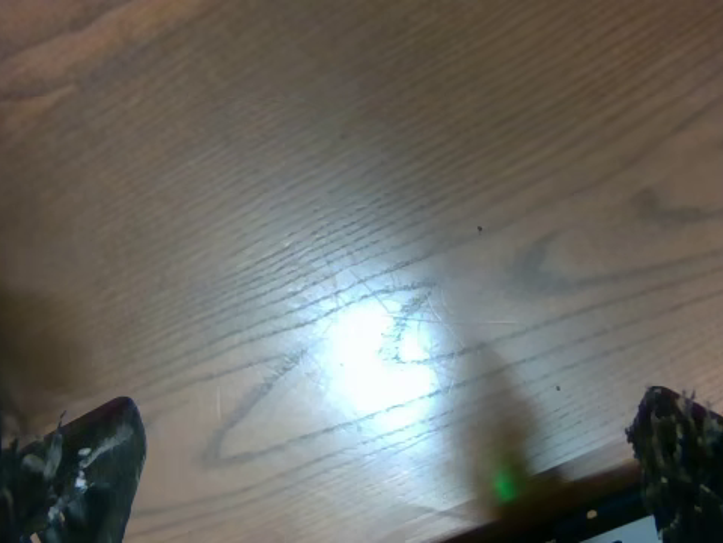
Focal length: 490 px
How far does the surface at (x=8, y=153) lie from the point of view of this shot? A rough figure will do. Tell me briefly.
About 25 cm from the camera.
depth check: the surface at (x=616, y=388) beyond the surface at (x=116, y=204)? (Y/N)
Y
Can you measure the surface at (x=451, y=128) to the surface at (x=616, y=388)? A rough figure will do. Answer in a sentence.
I get 20 cm.
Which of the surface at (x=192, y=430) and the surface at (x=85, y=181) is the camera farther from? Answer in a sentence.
The farther one is the surface at (x=192, y=430).
